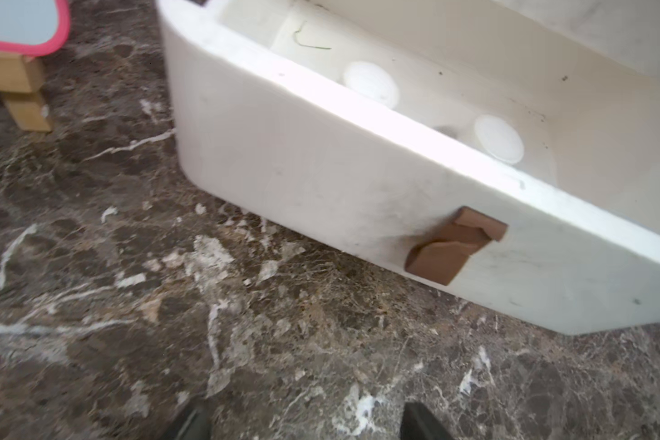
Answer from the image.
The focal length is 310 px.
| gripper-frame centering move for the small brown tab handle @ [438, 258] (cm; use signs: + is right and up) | 5.6, 2.5 |
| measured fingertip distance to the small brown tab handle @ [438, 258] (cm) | 7.9 |
